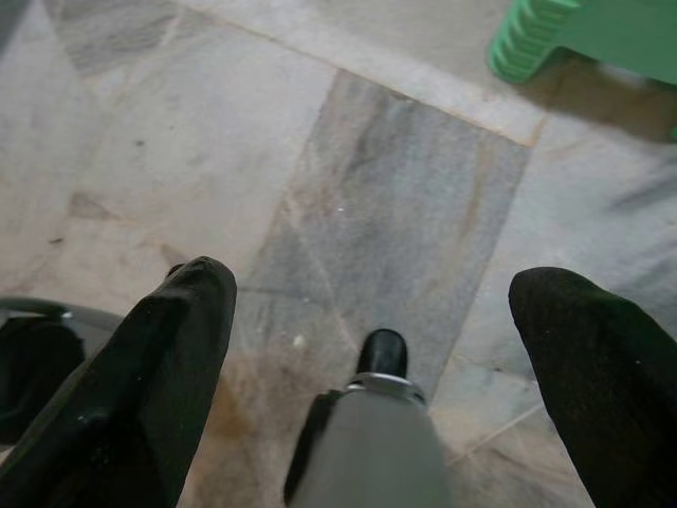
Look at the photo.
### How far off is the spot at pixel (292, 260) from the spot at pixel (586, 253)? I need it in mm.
424 mm

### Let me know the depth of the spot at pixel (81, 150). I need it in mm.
675 mm

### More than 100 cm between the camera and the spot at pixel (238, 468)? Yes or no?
No

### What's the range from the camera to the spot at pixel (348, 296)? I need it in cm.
63.1 cm

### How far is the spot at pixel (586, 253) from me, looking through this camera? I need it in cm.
61.0 cm

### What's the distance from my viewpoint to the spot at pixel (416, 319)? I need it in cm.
62.2 cm

